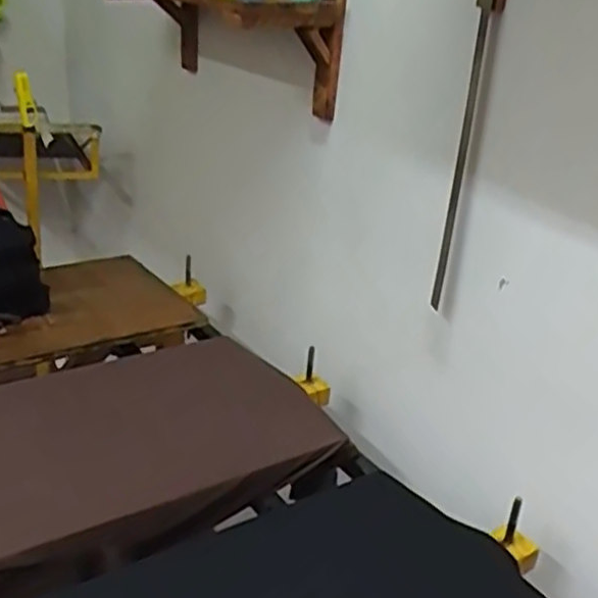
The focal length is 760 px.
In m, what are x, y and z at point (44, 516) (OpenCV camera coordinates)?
(-0.427, 0.365, 1.266)

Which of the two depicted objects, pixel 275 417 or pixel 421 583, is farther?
pixel 275 417

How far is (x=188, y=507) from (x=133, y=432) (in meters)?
0.273

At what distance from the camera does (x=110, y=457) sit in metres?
1.298

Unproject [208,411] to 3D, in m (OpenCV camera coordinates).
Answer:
(-0.164, 0.205, 1.374)

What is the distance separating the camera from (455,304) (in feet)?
4.197

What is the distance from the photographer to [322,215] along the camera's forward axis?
64.89 inches

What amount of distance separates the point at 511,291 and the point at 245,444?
0.567m

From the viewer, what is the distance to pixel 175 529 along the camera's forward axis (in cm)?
106.9

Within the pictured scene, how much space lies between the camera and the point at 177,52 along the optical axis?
6.341ft

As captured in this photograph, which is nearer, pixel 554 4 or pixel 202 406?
pixel 554 4

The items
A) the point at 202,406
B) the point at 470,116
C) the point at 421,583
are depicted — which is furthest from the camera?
the point at 202,406

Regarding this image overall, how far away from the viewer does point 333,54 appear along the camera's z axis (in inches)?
56.77

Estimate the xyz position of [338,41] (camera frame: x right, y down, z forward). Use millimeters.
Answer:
(74, -485, 1431)

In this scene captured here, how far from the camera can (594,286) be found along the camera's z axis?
1.124 metres

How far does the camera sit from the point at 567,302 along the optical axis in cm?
115.1

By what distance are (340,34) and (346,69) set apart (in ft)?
0.221

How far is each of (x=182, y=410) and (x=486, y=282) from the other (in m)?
0.573

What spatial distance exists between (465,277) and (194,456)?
23.05 inches

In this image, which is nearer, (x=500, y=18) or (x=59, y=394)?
(x=500, y=18)

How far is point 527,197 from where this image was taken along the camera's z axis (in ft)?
3.738

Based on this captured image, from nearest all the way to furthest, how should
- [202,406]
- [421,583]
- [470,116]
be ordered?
[421,583] → [470,116] → [202,406]

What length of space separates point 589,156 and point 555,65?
0.141m
